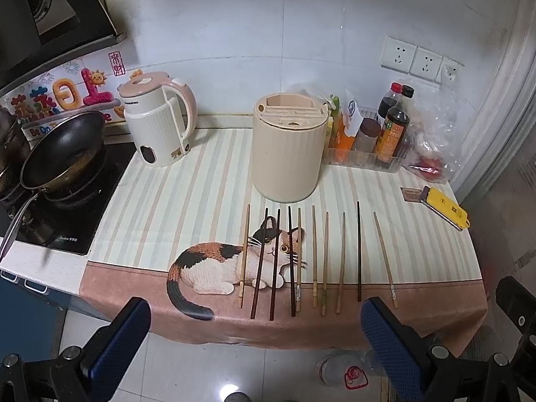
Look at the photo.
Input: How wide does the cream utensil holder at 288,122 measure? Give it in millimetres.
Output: ~135 mm.
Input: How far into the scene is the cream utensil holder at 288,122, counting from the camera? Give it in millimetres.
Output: ~406 mm.
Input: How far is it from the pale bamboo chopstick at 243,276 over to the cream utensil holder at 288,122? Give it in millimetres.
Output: ~285 mm.
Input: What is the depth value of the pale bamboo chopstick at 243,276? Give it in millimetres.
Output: ~453 mm.
